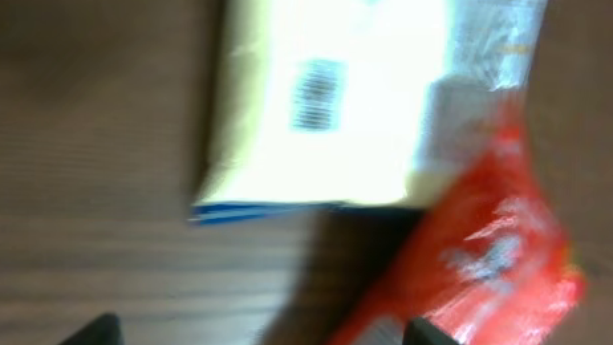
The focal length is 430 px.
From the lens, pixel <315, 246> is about 19 centimetres away.
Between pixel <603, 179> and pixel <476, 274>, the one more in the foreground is pixel <476, 274>.
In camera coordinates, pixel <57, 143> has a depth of 13 centimetres.
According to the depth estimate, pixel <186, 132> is 16 centimetres from the camera.
